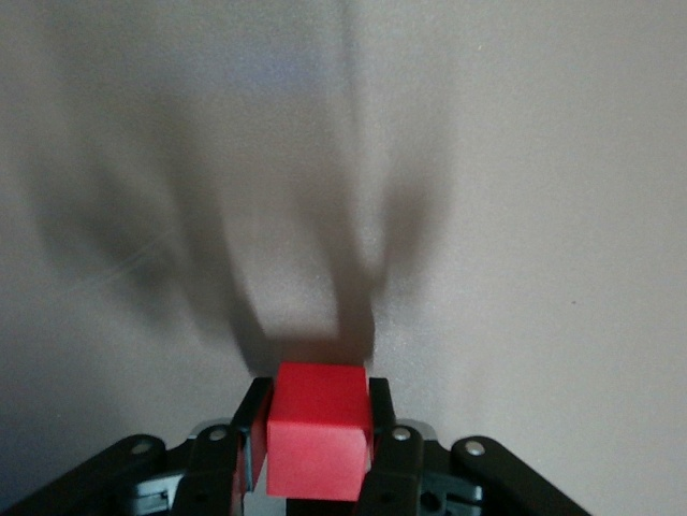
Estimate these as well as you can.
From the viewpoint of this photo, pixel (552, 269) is 0.167 m away.
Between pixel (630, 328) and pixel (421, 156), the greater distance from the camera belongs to pixel (630, 328).
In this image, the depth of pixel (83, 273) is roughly 0.155 m.
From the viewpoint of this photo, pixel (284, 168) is 0.146 m away.
